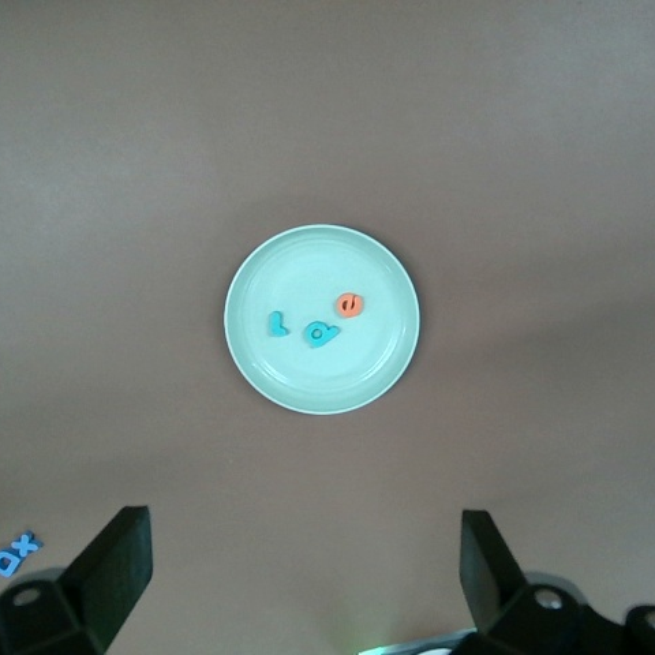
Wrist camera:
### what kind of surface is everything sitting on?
A plain, smooth grey-brown surface.

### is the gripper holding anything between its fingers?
No, nothing's gripped.

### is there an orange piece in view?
Yes, there's one.

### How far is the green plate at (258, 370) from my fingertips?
410 millimetres

